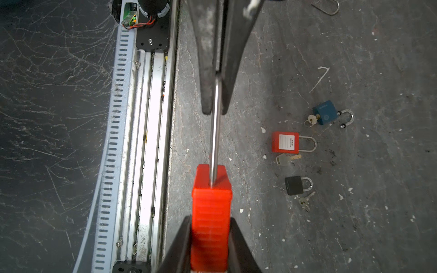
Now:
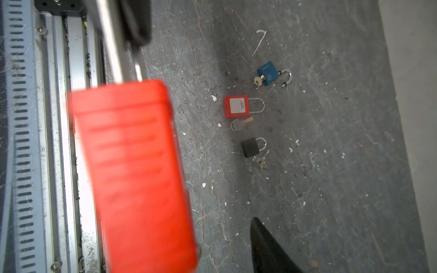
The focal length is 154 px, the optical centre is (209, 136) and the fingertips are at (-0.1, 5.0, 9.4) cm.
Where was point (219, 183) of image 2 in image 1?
[256, 213]
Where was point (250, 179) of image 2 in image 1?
[289, 217]
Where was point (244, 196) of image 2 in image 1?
[280, 232]
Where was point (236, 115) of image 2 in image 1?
[283, 151]
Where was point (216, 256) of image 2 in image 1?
out of view
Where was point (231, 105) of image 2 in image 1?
[279, 141]
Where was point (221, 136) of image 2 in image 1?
[264, 168]
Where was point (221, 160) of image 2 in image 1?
[261, 191]
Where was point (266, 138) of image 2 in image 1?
[313, 179]
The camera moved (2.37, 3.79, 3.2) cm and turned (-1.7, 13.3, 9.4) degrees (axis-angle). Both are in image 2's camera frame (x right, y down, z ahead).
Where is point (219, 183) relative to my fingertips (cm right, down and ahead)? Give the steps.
Same point in image 1: (256, 213)
Lens distortion: small, but non-square pixels can throw off triangulation
Depth: about 29.9 cm
Right of the camera: about 2.1 cm
Down from the camera: about 8.6 cm
From the fingertips = (right, down, depth) - fingertips = (2.1, 8.6, 29.9) - (-0.1, 5.0, 9.4) = (2.2, 3.6, 20.5) cm
Would the fingertips close on that exact spot? no
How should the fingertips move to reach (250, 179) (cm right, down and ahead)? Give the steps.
Same point in image 1: (289, 217)
Lens distortion: small, but non-square pixels can throw off triangulation
Depth: about 31.2 cm
Right of the camera: about 8.4 cm
Down from the camera: about 8.3 cm
From the fingertips = (right, down, depth) - fingertips = (8.4, 8.3, 31.2) - (-0.1, 5.0, 9.4) = (8.5, 3.3, 21.8) cm
Would the fingertips close on that exact spot? no
